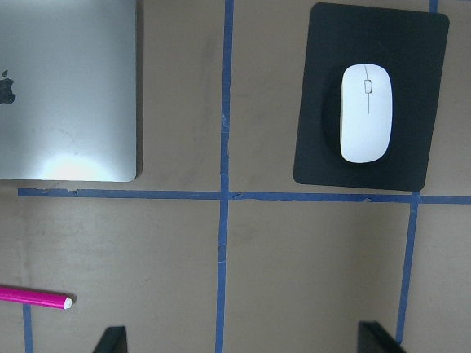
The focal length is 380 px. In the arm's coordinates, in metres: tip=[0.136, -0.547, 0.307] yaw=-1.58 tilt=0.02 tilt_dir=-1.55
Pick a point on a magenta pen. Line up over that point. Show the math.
Magenta pen: at (4, 293)
Going straight down, the gripper lands at: (218, 219)
Gap right in the picture ~ -0.267 m
Gap up in the picture ~ -0.086 m
Picture right, in the arm's axes = (cos(yaw), sin(yaw)) = (cos(-1.58), sin(-1.58)) = (-0.009, -1.000)
Picture up, in the arm's axes = (-sin(yaw), cos(yaw)) = (1.000, -0.009)
Move = gap right * picture right + gap up * picture up = -0.267 * (-0.009, -1.000) + (-0.086) * (1.000, -0.009) = (-0.084, 0.268) m
New position = tip + move = (0.136, -0.547) + (-0.084, 0.268) = (0.052, -0.279) m
Length of the move = sqrt((-0.084)**2 + 0.268**2) = 0.281 m
Lined up before the move (within 0.02 m)? 0.281 >= 0.02, so no
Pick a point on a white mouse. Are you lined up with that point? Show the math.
White mouse: at (367, 103)
Going straight down, the gripper lands at: (218, 219)
Gap right in the picture ~ 0.169 m
Gap up in the picture ~ 0.134 m
Picture right, in the arm's axes = (cos(yaw), sin(yaw)) = (cos(-1.58), sin(-1.58)) = (-0.009, -1.000)
Picture up, in the arm's axes = (-sin(yaw), cos(yaw)) = (1.000, -0.009)
Move = gap right * picture right + gap up * picture up = 0.169 * (-0.009, -1.000) + 0.134 * (1.000, -0.009) = (0.132, -0.170) m
New position = tip + move = (0.136, -0.547) + (0.132, -0.170) = (0.268, -0.717) m
Length of the move = sqrt(0.132**2 + (-0.170)**2) = 0.215 m
Lined up (within 0.02 m)? 0.215 >= 0.02, so no
